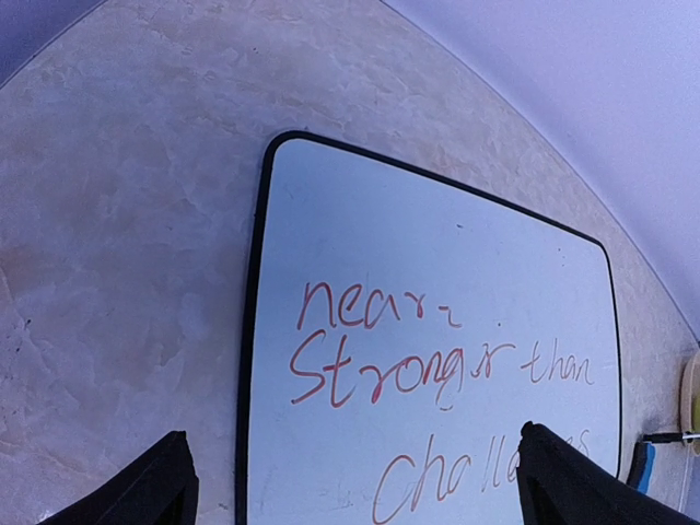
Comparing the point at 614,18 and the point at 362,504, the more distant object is the point at 614,18.
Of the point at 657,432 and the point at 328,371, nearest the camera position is the point at 328,371.
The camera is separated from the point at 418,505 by 22 centimetres.
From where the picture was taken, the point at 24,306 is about 15 centimetres away.
